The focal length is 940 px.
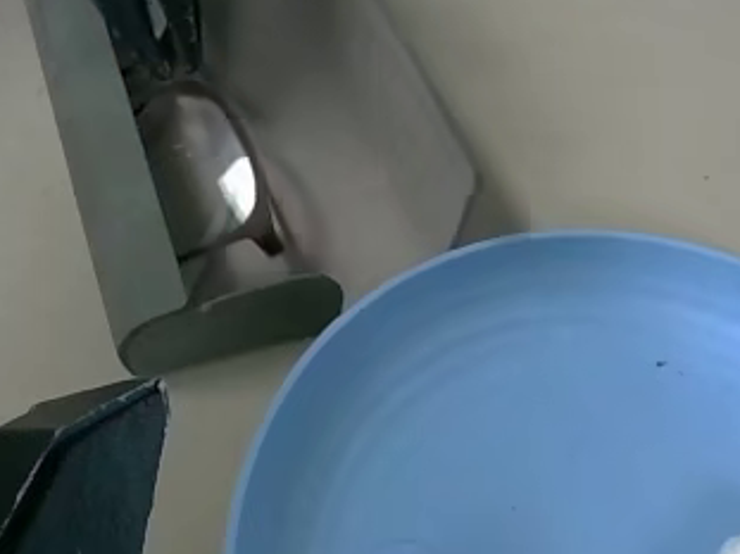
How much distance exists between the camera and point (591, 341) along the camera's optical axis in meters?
0.25

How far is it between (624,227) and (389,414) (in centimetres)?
10.5

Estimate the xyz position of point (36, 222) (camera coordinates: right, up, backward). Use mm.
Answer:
(-92, 15, -258)

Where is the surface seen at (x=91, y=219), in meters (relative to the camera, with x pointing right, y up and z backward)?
(-0.069, 0.014, -0.232)

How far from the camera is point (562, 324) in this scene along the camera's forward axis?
0.807ft

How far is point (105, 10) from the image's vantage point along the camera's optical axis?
0.851ft

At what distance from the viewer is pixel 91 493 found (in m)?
0.08

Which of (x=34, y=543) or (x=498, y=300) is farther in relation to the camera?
(x=498, y=300)

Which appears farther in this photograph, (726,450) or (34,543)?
(726,450)

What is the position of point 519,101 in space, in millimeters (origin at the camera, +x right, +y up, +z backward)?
(48, 56, -301)

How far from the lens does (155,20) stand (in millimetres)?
266

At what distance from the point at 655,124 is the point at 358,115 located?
9.8cm

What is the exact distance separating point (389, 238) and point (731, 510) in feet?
0.38

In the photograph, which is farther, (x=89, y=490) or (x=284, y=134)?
(x=284, y=134)

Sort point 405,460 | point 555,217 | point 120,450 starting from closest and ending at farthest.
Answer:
point 120,450 → point 405,460 → point 555,217

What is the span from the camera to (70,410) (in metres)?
0.09

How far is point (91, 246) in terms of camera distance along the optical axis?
0.23 metres

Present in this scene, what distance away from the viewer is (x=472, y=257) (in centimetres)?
23.6

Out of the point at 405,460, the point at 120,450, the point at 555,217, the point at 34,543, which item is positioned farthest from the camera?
the point at 555,217

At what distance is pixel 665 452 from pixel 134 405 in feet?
0.58

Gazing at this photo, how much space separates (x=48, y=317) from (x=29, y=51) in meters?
0.10

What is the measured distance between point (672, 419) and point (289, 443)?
10.2cm

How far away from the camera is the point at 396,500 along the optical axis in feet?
0.71
